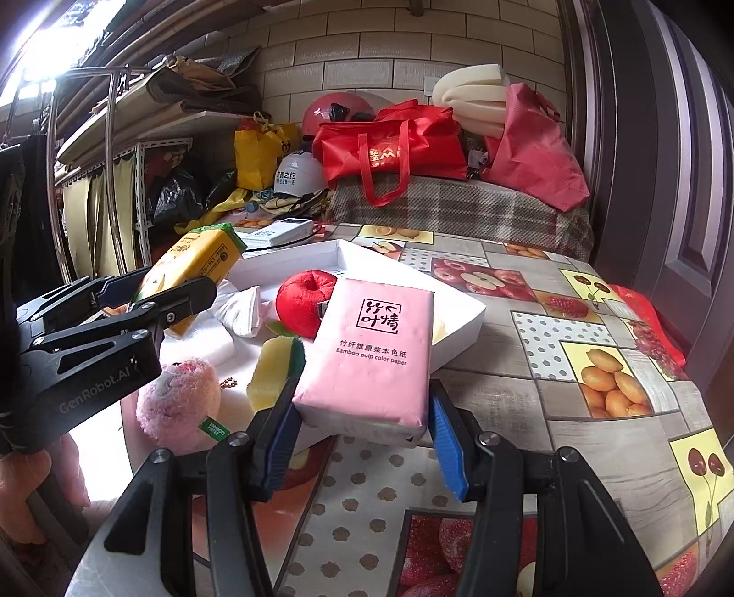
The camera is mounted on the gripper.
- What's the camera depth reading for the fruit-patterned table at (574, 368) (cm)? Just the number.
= 23
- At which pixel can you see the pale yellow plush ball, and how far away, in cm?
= not found
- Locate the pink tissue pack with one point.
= (372, 354)
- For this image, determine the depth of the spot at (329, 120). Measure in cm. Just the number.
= 72
